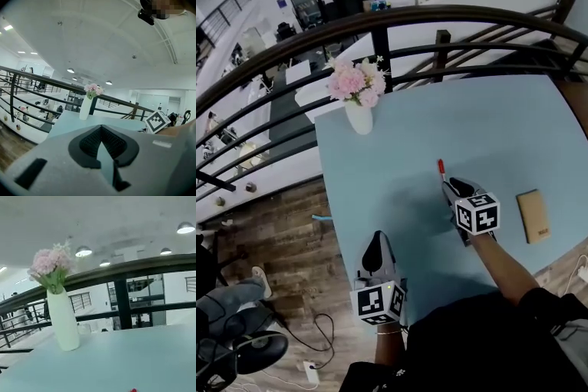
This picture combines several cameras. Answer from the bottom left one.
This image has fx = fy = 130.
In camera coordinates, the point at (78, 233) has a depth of 193.0 in.
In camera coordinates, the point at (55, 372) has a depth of 10.7 in.
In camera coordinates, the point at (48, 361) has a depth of 13.2 in.
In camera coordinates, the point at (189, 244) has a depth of 215.1 in.
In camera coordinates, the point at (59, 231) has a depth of 172.4 in.
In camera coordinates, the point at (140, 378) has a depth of 7.9 in.
